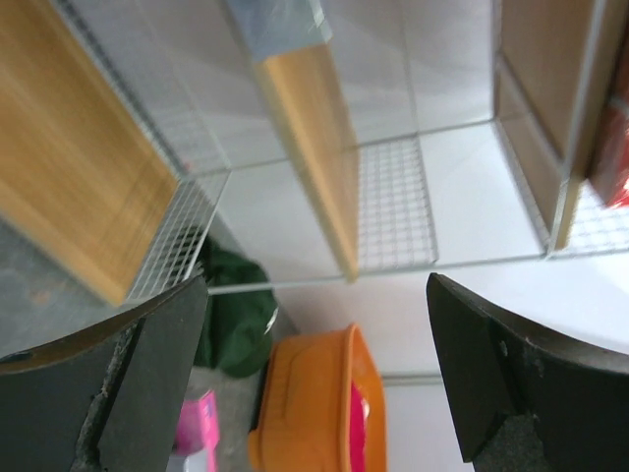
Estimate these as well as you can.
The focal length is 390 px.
point (9,227) distance from viewpoint (mm)	303
farther item, point (108,59) vs point (222,382)	point (222,382)
more distant: point (343,221) or point (613,327)	point (613,327)
farther from camera (point (392,185) vs point (367,390))	point (367,390)
measured distance point (613,327) to point (222,382) (mm)	805
